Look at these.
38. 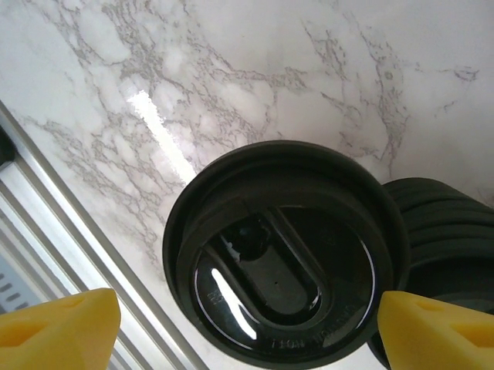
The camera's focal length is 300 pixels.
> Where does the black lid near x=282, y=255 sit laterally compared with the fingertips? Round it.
Right 1 cm.
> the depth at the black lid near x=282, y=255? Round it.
Roughly 9 cm.
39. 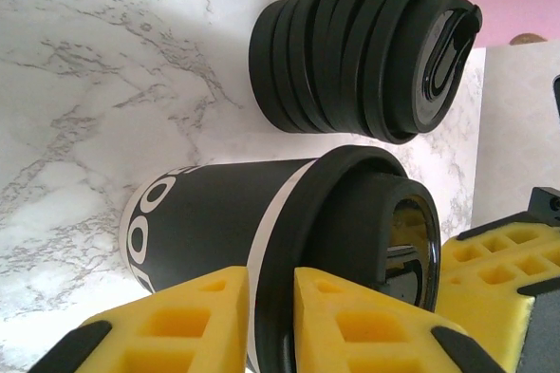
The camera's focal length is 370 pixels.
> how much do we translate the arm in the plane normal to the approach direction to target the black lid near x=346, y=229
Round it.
Right 2 cm, up 1 cm.
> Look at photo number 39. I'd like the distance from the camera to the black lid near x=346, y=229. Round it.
Roughly 10 cm.
